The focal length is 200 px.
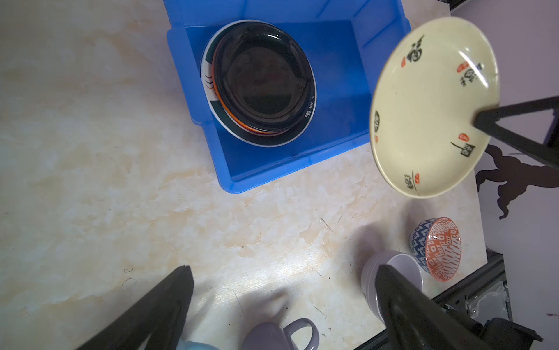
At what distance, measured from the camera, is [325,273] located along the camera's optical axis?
352mm

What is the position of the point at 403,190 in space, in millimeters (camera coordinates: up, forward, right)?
(-20, 188, 117)

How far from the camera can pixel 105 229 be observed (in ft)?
0.782

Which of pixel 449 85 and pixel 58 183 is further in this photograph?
pixel 58 183

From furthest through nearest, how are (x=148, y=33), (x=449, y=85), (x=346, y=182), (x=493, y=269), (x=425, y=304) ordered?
(x=493, y=269)
(x=346, y=182)
(x=148, y=33)
(x=449, y=85)
(x=425, y=304)

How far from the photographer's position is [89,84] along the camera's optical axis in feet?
0.788

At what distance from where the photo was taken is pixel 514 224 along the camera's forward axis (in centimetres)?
55.7

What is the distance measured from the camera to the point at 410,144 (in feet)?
0.653

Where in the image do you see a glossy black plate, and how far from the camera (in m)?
(263, 82), 0.301 m

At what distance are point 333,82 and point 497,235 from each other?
683mm

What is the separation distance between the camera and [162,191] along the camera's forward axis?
0.866 ft

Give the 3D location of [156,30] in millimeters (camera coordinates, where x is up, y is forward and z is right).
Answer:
(179, 272, -174)

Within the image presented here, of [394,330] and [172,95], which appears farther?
[172,95]

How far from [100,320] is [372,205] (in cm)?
44.7

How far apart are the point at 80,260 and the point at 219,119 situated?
0.738 ft

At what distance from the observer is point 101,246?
236mm

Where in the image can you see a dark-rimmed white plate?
(242,133)

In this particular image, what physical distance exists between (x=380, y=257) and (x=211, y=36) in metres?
0.436

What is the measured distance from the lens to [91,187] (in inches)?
9.28
